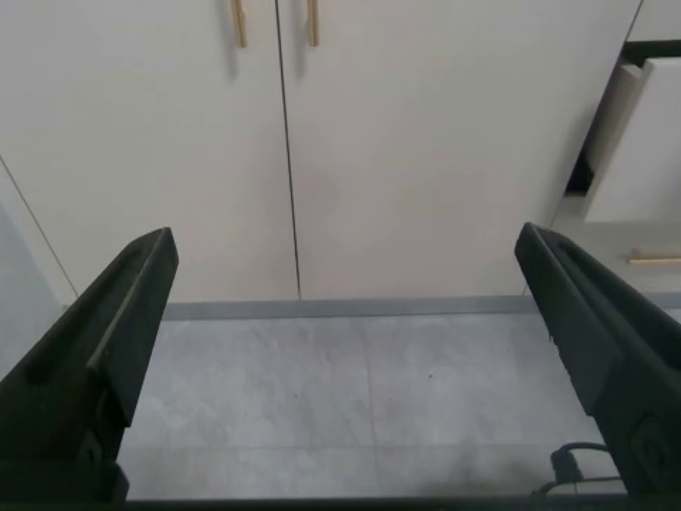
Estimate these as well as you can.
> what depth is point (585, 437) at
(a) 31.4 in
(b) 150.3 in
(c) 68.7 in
(a)
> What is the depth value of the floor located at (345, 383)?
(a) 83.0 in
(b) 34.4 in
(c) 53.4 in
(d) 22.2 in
(b)
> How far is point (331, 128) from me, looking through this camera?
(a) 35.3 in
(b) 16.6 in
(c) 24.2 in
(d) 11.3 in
(c)
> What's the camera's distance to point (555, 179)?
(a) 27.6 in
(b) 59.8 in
(a)
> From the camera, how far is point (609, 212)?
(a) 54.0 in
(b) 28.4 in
(b)
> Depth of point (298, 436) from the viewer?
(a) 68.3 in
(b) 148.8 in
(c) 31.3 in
(c)
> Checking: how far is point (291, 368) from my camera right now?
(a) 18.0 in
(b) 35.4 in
(b)
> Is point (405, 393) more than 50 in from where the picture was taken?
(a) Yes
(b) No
(b)
